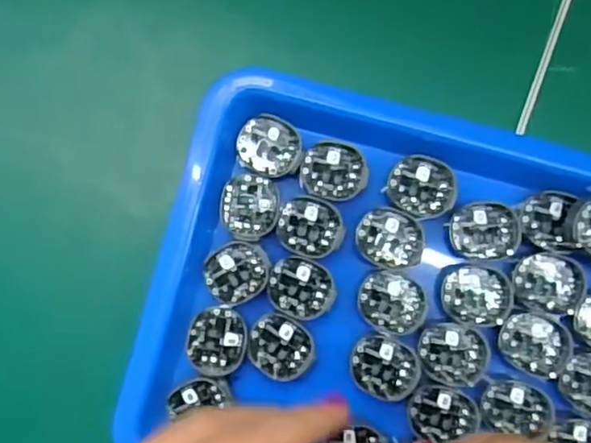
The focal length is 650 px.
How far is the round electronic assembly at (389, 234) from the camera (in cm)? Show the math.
Endpoints: (355, 238), (424, 238)
Real size: about 2.9 cm
Size in pixels = 424 - 355 = 69 px
Distance from the camera = focal length * real size / size in pixels = 650 * 2.9 / 69 = 27.3 cm
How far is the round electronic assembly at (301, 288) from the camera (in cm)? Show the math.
Endpoints: (266, 290), (336, 290)
Real size: about 2.9 cm
Size in pixels = 336 - 266 = 70 px
Distance from the camera = focal length * real size / size in pixels = 650 * 2.9 / 70 = 26.9 cm
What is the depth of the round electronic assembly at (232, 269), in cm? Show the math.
Endpoints: (202, 273), (268, 273)
Real size: about 2.8 cm
Size in pixels = 268 - 202 = 66 px
Distance from the camera = focal length * real size / size in pixels = 650 * 2.8 / 66 = 27.6 cm
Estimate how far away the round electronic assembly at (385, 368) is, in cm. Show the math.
Endpoints: (349, 368), (421, 368)
Real size: about 3.0 cm
Size in pixels = 421 - 349 = 72 px
Distance from the camera = focal length * real size / size in pixels = 650 * 3.0 / 72 = 27.1 cm
